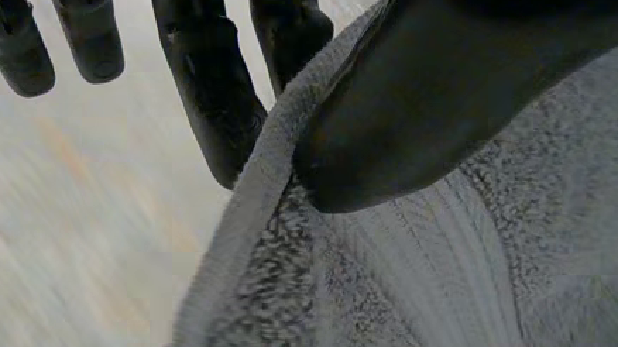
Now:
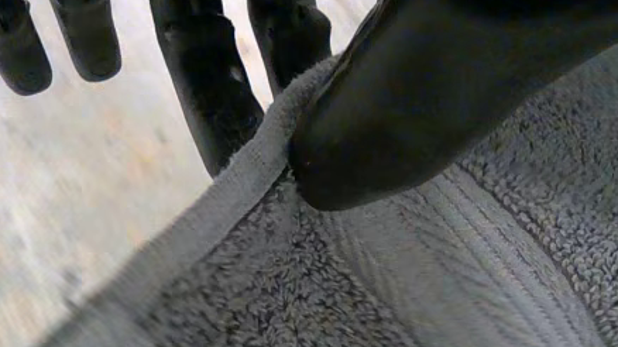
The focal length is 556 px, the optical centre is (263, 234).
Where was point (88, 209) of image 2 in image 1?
out of view
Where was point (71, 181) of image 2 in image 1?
out of view
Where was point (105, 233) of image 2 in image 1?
out of view
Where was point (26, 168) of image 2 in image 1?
out of view
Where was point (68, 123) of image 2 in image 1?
out of view
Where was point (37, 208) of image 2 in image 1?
out of view
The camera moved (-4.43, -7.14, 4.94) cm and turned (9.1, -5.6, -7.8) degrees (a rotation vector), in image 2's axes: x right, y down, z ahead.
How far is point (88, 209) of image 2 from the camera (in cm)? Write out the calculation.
Same point in image 1: out of view, so can't triangulate
Depth by eye ≈ 60.8 cm
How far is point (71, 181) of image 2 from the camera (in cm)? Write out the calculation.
Same point in image 1: out of view, so can't triangulate
Depth by eye ≈ 61.8 cm
